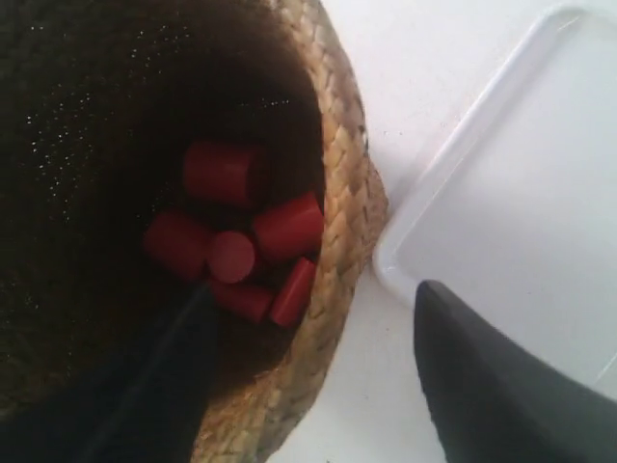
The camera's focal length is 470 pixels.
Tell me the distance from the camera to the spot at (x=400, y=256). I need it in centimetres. Maybe 36.5 cm.
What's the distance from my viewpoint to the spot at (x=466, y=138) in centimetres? It's 36.9 cm away.
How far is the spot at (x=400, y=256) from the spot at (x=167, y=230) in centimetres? 18.0 cm
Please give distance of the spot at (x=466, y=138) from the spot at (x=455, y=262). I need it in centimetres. About 9.6 cm apart.
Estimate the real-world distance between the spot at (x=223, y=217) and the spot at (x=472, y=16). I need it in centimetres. Just about 25.8 cm.
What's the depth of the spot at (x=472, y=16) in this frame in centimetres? Estimated at 38.0 cm.
